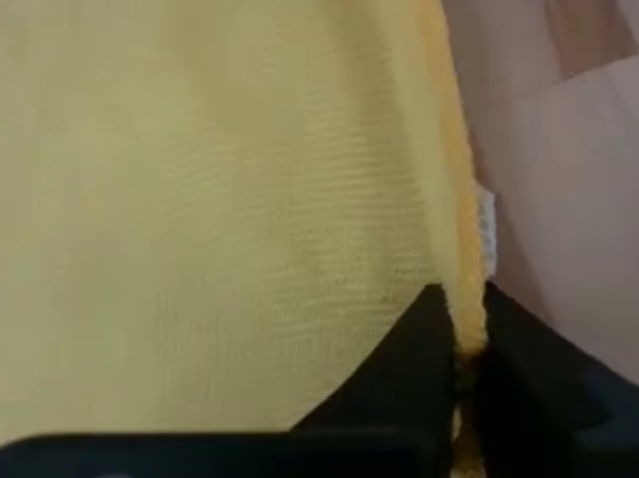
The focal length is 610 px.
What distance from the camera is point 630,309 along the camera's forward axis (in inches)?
3.80

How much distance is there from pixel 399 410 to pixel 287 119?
79 mm

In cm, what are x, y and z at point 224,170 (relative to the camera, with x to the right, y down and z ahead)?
(-1.9, -1.5, 13.0)

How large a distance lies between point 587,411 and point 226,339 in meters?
0.080

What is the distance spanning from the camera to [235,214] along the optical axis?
0.419 feet

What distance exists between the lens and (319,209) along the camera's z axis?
122 millimetres

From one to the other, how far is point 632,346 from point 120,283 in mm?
102

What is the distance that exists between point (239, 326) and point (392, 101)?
0.179 ft

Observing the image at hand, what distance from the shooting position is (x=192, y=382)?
126 mm

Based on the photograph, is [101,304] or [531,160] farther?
[101,304]

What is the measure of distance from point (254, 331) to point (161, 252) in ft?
0.089

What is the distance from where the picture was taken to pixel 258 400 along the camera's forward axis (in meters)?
0.121

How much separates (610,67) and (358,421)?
81 mm

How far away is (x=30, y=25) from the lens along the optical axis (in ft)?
0.496

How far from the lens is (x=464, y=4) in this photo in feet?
0.372

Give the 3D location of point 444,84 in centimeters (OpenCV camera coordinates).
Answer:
(2.4, -2.9, 11.1)

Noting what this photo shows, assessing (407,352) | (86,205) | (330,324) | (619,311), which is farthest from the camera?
(86,205)

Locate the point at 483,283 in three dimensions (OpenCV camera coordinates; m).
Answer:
(0.028, 0.008, 0.100)

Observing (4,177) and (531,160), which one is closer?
(531,160)

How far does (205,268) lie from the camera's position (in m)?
0.128

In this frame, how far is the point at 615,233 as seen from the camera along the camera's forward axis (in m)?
0.099

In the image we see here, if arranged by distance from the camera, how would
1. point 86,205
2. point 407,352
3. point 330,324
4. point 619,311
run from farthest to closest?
point 86,205, point 330,324, point 619,311, point 407,352

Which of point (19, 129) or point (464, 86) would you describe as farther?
point (19, 129)
